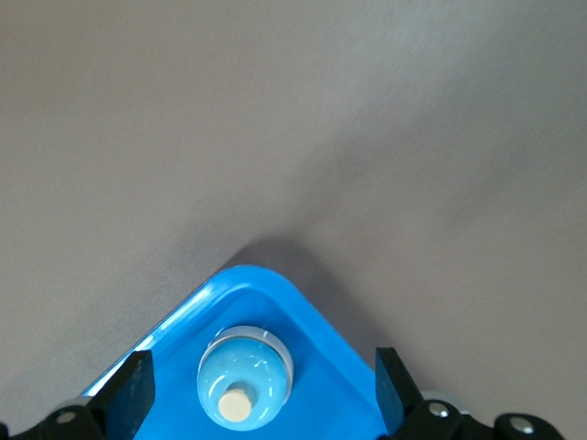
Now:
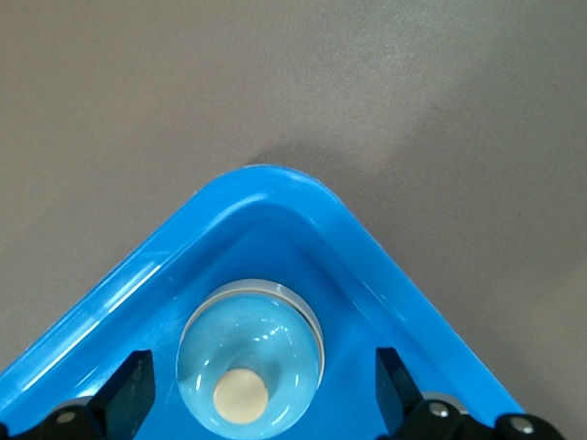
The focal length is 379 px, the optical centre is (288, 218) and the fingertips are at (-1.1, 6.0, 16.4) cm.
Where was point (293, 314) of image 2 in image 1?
[270, 353]
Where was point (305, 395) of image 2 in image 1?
[277, 402]
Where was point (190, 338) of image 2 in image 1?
[205, 366]
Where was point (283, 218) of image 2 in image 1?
[264, 293]
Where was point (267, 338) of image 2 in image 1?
[252, 368]
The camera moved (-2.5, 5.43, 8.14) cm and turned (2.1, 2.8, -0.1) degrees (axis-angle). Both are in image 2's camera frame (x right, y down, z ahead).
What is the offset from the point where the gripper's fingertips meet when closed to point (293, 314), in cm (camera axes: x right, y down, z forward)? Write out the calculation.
Match in image 1: (270, 353)
Lens distortion: small
With the camera's turn undone = (270, 353) rotated by (-2.1, -2.8, 0.1) degrees = (251, 369)
Parallax in y = 369 - 314 = 55 px
Pixels from centre = 369 - 218 = 151 px
Depth = (focal length * move down - pixels from centre * move ahead) / parallax = (379 * 5.43 - 151 * 8.14) / 55 = (2057.97 - 1229.14) / 55 = 828.83 / 55 = 15.1 cm
Right of the camera = (x - centre x) * depth / focal length = (293 - 288) * 15.1 / 379 = 0.2 cm
Down from the camera = (y - centre y) * depth / focal length = (314 - 218) * 15.1 / 379 = 3.8 cm
Offset = (right, down, depth) - fingertips = (0.2, 3.8, 15.1) - (-1.1, 6.0, 16.4) = (1.3, -2.2, -1.3) cm
Is that point where the fingertips would close? no
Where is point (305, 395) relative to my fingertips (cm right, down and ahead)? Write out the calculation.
Match in image 1: (277, 402)
Lens distortion: small
With the camera's turn undone = (277, 402) rotated by (-2.1, -2.8, 0.1) degrees = (258, 420)
Parallax in x = 258 - 305 = -47 px
Pixels from centre = 258 - 288 = -30 px
Depth = (focal length * move right - pixels from centre * move ahead) / parallax = (379 * (-2.5) - (-30) * 8.14) / (-47) = (-947.5 - (-244.2)) / (-47) = -703.3 / (-47) = 15.0 cm
Right of the camera = (x - centre x) * depth / focal length = (305 - 288) * 15.0 / 379 = 0.7 cm
Down from the camera = (y - centre y) * depth / focal length = (395 - 218) * 15.0 / 379 = 7.0 cm
Offset = (right, down, depth) - fingertips = (0.7, 7.0, 15.0) - (-1.1, 6.0, 16.4) = (1.8, 1.0, -1.4) cm
Is that point where the fingertips would close? yes
